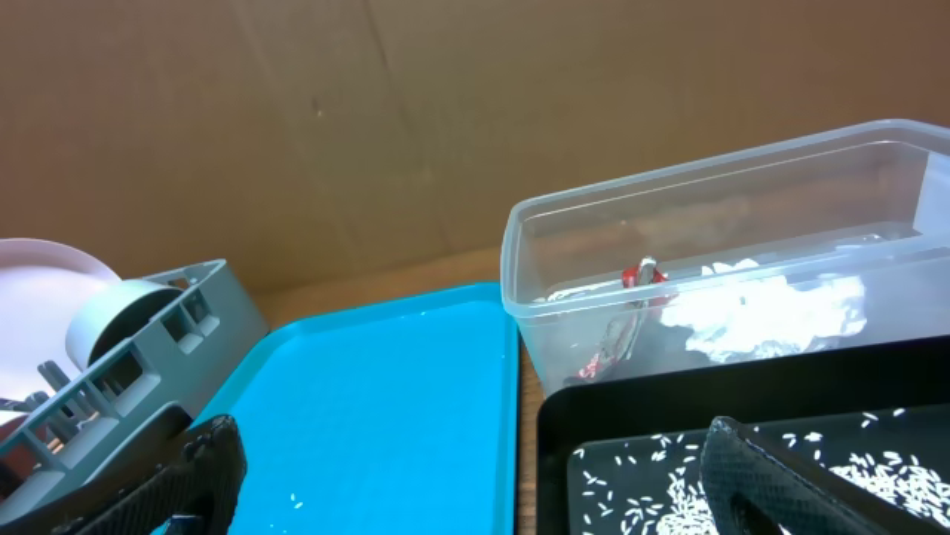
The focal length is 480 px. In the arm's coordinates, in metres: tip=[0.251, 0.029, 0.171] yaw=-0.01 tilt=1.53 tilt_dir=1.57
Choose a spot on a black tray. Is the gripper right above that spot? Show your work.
Black tray: at (876, 378)
Where the gripper would land: below the image
Offset right in the image ~ 0.187 m
Offset up in the image ~ 0.141 m
Image right, in the arm's axes = (cos(yaw), sin(yaw)) = (cos(-0.01), sin(-0.01)) = (1.000, -0.010)
Image up, in the arm's axes = (-sin(yaw), cos(yaw)) = (0.010, 1.000)
Move = offset right * image right + offset up * image up = 0.187 * (1.000, -0.010) + 0.141 * (0.010, 1.000) = (0.188, 0.139) m
Goal = tip + move = (0.251, 0.029) + (0.188, 0.139) = (0.439, 0.168) m
Length of the move = sqrt(0.188**2 + 0.139**2) = 0.234 m
Lined up (within 0.02 m)? 0.234 >= 0.02, so no
